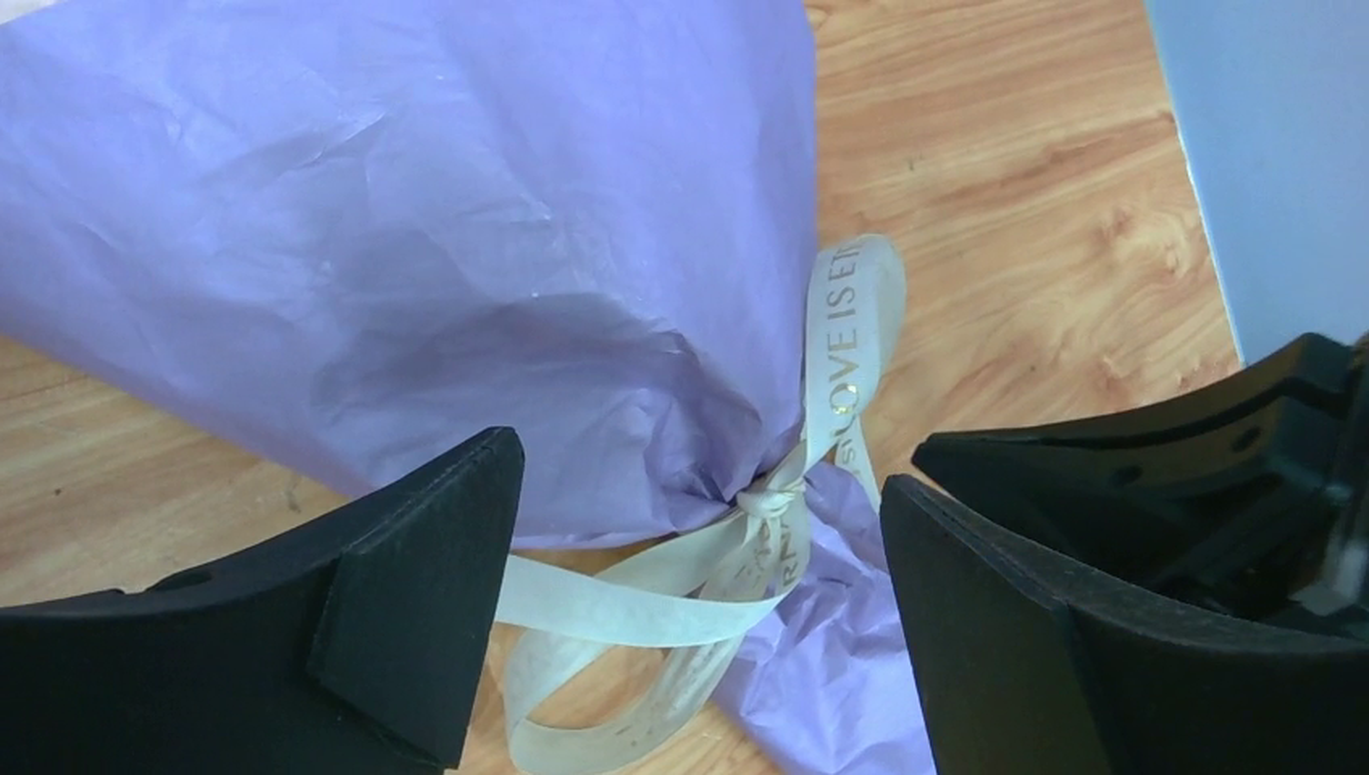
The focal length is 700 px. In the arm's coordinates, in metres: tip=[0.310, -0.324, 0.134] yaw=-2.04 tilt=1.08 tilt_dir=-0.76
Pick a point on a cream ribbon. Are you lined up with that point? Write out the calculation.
Cream ribbon: at (738, 561)
Where the gripper would land if it went straight down: (589, 481)
Offset right in the image ≈ 0.057 m
Offset up in the image ≈ -0.026 m
Image right, in the arm's axes = (cos(yaw), sin(yaw)) = (cos(-2.04), sin(-2.04)) = (-0.452, -0.892)
Image up, in the arm's axes = (-sin(yaw), cos(yaw)) = (0.892, -0.452)
Move = offset right × image right + offset up × image up = 0.057 × (-0.452, -0.892) + (-0.026) × (0.892, -0.452) = (-0.049, -0.039) m
New position = tip + move = (0.310, -0.324) + (-0.049, -0.039) = (0.261, -0.363) m
Distance to move = √((-0.049)² + (-0.039)²) = 0.063 m
Lined up (within 0.02 m)? 0.063 ≥ 0.02, so no
